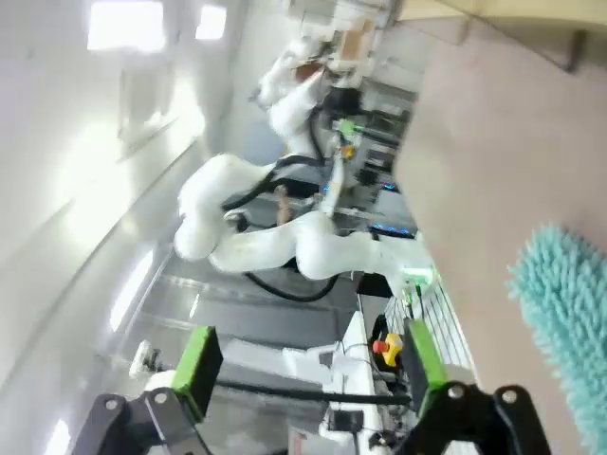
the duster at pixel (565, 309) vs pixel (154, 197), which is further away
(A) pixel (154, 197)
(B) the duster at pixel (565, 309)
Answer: A
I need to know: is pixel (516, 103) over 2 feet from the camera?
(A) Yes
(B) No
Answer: B
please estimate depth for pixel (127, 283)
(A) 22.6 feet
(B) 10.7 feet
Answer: B
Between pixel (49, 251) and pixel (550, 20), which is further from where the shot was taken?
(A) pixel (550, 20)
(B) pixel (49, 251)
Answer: B
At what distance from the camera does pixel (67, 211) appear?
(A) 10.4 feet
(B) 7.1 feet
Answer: B
